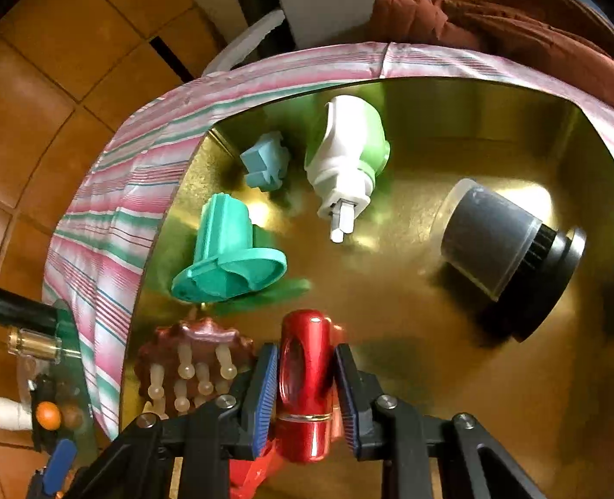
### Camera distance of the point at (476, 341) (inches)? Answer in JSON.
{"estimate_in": 4.3}

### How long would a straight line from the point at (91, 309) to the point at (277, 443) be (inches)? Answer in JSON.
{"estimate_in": 12.4}

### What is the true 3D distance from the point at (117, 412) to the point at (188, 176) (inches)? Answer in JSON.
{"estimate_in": 9.1}

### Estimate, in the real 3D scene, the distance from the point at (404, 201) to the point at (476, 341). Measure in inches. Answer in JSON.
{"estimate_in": 3.7}

